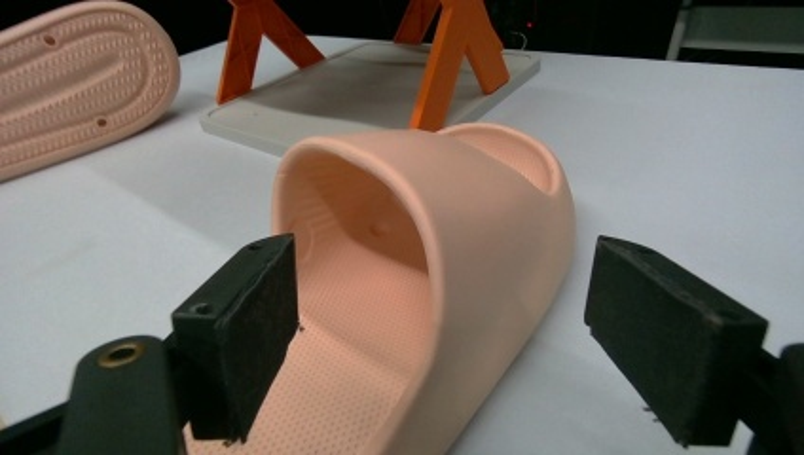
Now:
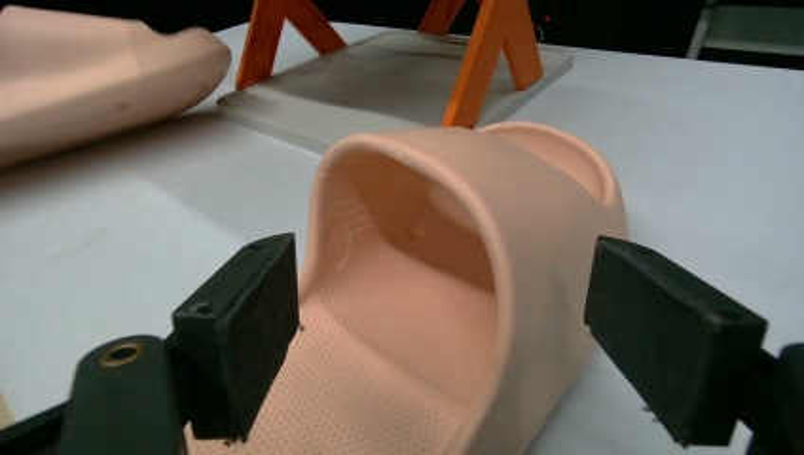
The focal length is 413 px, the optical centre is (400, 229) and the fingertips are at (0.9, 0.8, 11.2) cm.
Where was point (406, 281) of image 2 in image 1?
[370, 274]
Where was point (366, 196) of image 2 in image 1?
[327, 195]
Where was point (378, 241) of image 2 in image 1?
[341, 238]
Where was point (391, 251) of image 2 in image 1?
[355, 246]
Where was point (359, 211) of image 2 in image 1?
[321, 210]
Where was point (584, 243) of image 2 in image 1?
[527, 234]
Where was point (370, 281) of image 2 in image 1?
[334, 275]
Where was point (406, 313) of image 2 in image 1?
[368, 303]
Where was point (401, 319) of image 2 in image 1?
[363, 309]
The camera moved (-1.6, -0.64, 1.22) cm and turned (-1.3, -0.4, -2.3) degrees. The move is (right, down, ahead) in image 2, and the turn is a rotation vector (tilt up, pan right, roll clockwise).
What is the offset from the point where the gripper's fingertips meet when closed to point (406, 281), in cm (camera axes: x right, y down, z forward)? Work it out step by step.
In image 1: (370, 274)
Lens distortion: small
With the camera's turn undone = (370, 274) rotated by (1.3, 0.4, 2.3) degrees = (371, 263)
Parallax in x = 371 - 406 = -35 px
Pixels from centre = 371 - 400 = -29 px
Depth = (focal length * move right - pixels from centre * move ahead) / parallax = (413 * (-1.6) - (-29) * 1.22) / (-35) = (-660.8 - (-35.38)) / (-35) = -625.42 / (-35) = 17.9 cm
Right of the camera = (x - centre x) * depth / focal length = (406 - 400) * 17.9 / 413 = 0.3 cm
Down from the camera = (y - centre y) * depth / focal length = (281 - 229) * 17.9 / 413 = 2.3 cm
From the fingertips = (right, down, depth) - fingertips = (0.3, 2.3, 17.9) - (0.9, 0.8, 11.2) = (-0.6, 1.5, 6.7) cm
Between the fingers? no
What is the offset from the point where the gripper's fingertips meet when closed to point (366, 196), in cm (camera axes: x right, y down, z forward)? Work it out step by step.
In image 1: (327, 195)
Lens distortion: small
With the camera's turn undone = (327, 195) rotated by (1.3, 0.4, 2.3) degrees = (331, 183)
Parallax in x = 331 - 366 = -35 px
Pixels from centre = 331 - 400 = -69 px
Depth = (focal length * move right - pixels from centre * move ahead) / parallax = (413 * (-1.6) - (-69) * 1.22) / (-35) = (-660.8 - (-84.18)) / (-35) = -576.62 / (-35) = 16.5 cm
Right of the camera = (x - centre x) * depth / focal length = (366 - 400) * 16.5 / 413 = -1.4 cm
Down from the camera = (y - centre y) * depth / focal length = (196 - 229) * 16.5 / 413 = -1.3 cm
From the fingertips = (right, down, depth) - fingertips = (-1.4, -1.3, 16.5) - (0.9, 0.8, 11.2) = (-2.3, -2.1, 5.3) cm
Between the fingers? no
